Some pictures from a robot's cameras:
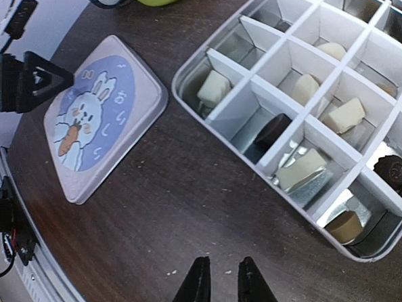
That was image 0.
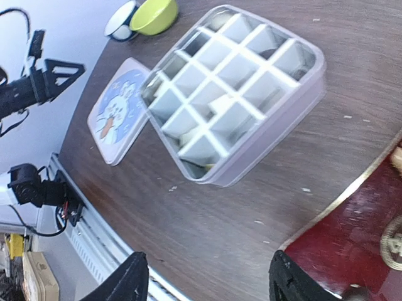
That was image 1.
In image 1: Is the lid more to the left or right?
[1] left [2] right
[1]

